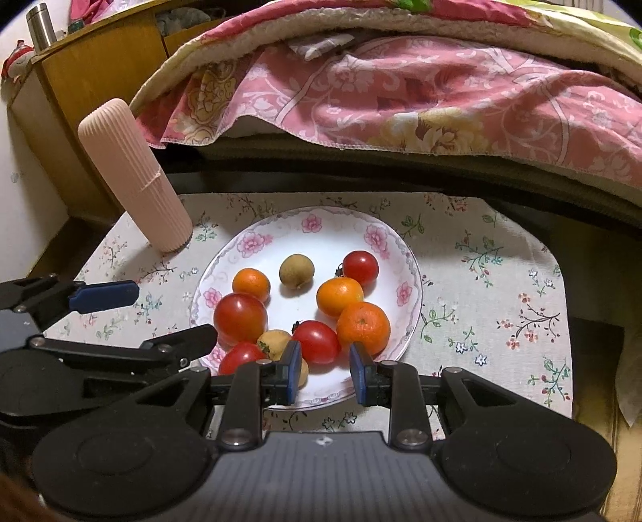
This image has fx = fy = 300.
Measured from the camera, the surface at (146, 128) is 29.1 cm away.
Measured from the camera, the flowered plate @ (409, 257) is 22.0 cm away.
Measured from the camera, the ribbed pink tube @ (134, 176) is 23.5 cm away.
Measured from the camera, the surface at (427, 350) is 20.8 cm away.
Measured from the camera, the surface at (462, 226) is 24.4 cm away.
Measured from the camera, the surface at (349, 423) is 18.7 cm away.
